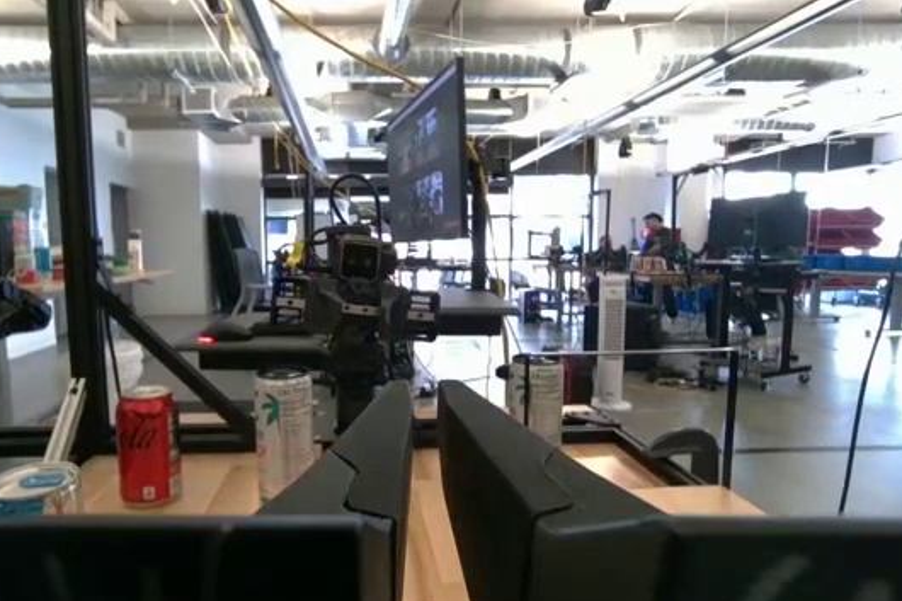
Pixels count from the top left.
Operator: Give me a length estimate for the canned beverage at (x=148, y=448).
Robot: 5.0 inches
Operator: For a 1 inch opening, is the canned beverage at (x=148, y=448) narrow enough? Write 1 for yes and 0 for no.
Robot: 0
